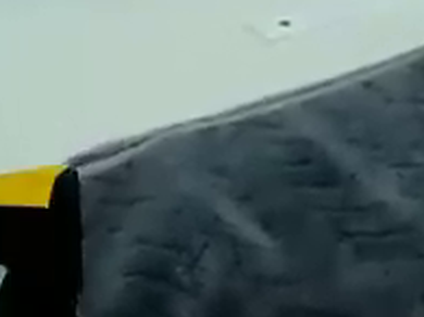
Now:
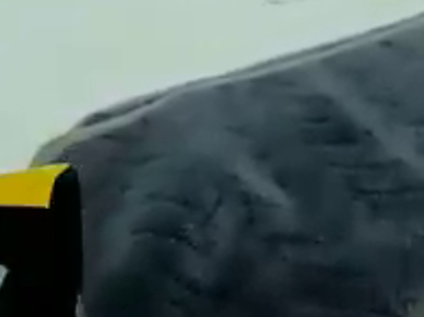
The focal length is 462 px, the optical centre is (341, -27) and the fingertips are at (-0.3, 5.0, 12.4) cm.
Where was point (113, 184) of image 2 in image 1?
[102, 225]
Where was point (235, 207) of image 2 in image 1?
[222, 250]
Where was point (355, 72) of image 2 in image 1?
[337, 115]
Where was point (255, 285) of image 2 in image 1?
out of view
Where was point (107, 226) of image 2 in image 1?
[98, 266]
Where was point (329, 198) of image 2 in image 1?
[314, 240]
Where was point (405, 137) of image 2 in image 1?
[387, 179]
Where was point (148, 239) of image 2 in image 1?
[138, 282]
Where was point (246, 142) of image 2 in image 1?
[230, 184]
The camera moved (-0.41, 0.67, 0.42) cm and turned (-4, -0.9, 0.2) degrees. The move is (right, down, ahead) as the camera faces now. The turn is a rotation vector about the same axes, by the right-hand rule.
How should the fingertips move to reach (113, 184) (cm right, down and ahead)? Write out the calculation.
Same point in image 1: (102, 225)
Lens distortion: too large to triangulate
Depth ~ 16.3 cm
Right of the camera ~ -9.6 cm
Down from the camera ~ 8.9 cm
Offset = (right, down, depth) - fingertips = (-9.6, 8.9, 16.3) - (-0.3, 5.0, 12.4) = (-9.3, 3.9, 3.9) cm
Between the fingers? no
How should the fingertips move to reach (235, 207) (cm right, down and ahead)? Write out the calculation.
Same point in image 1: (222, 250)
Lens distortion: too large to triangulate
Depth ~ 15.9 cm
Right of the camera ~ -4.1 cm
Down from the camera ~ 9.1 cm
Offset = (right, down, depth) - fingertips = (-4.1, 9.1, 15.9) - (-0.3, 5.0, 12.4) = (-3.8, 4.1, 3.5) cm
Between the fingers? no
